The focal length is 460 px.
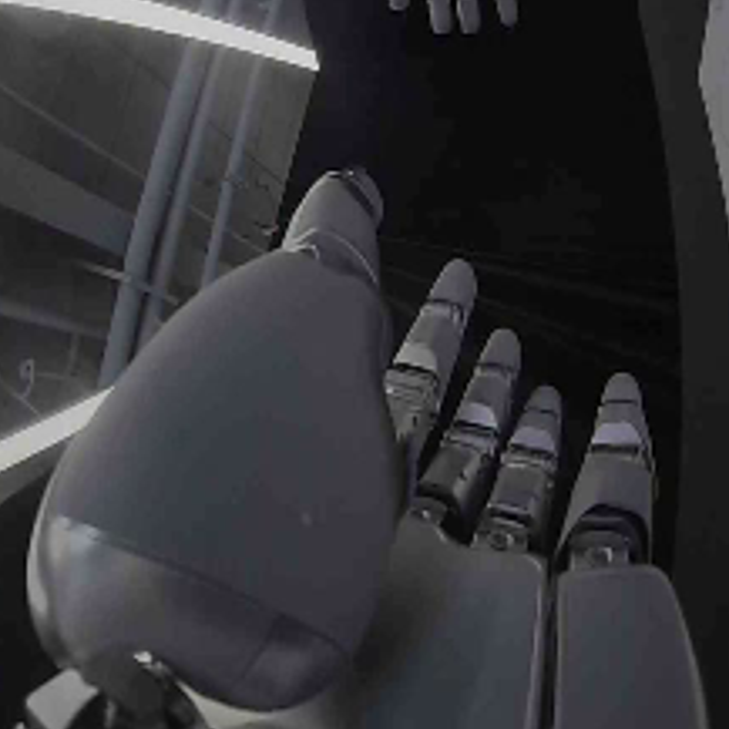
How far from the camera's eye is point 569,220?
1.13 metres

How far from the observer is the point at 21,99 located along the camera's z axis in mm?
1865

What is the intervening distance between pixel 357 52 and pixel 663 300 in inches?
46.24

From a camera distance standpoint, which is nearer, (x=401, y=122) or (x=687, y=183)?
(x=687, y=183)

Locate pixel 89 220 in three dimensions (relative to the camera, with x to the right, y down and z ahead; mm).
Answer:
(-1711, -665, 2453)

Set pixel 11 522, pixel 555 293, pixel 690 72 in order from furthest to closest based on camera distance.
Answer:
pixel 555 293
pixel 11 522
pixel 690 72

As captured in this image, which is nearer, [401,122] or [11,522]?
[11,522]

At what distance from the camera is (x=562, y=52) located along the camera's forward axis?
3.745ft

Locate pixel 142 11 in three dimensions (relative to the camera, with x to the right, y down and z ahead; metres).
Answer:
(-0.848, -1.065, 1.393)

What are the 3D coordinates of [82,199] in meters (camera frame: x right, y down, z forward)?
(-1.724, -0.750, 2.376)

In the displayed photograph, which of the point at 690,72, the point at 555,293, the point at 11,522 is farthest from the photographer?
the point at 555,293

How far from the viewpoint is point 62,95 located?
82.22 inches

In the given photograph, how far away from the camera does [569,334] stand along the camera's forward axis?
3.392ft

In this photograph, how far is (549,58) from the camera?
3.809ft

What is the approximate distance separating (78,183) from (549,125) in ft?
8.43

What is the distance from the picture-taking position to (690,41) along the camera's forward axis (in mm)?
282

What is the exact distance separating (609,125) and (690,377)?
40.12 inches

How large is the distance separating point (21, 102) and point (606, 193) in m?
2.67

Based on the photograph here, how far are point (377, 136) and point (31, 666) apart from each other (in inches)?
60.76

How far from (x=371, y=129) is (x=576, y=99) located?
73.3 centimetres

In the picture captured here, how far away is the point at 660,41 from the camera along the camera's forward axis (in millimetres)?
370

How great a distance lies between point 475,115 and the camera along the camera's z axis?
1312 mm
